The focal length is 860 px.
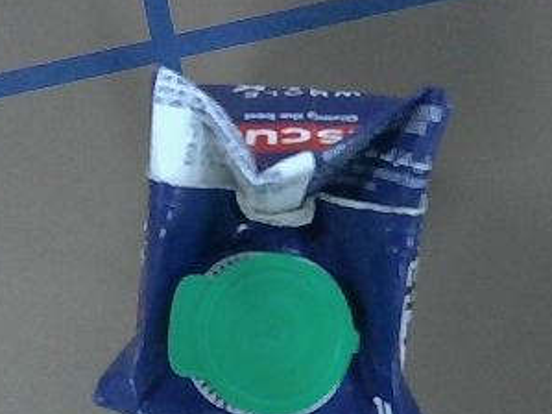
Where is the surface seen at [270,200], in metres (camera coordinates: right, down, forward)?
(-0.001, -0.001, 0.162)

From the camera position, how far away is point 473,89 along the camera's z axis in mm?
356

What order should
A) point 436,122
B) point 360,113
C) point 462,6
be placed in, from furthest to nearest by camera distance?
point 462,6 > point 360,113 > point 436,122

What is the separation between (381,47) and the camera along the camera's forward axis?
1.166ft

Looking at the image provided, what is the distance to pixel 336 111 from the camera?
204mm

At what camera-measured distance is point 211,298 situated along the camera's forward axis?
0.523 feet

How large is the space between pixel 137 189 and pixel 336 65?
0.320ft

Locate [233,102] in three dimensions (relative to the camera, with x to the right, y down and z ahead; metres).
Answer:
(-0.010, -0.026, 0.211)

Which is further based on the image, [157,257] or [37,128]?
[37,128]

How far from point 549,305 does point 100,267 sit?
0.186 meters

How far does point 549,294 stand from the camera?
1.173 feet

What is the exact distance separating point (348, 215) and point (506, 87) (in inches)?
8.38

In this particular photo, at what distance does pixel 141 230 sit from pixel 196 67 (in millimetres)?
72

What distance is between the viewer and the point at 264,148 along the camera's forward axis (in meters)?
0.188

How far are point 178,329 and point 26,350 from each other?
0.220 m

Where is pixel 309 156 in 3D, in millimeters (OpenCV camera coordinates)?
(6, -9, 154)

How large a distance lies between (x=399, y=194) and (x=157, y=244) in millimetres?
46

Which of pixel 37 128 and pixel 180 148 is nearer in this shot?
pixel 180 148

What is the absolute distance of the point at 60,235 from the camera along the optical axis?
358mm

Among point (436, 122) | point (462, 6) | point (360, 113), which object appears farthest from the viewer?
point (462, 6)

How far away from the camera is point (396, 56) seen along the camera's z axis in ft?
1.166

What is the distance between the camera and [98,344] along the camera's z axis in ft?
1.178

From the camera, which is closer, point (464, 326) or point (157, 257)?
point (157, 257)
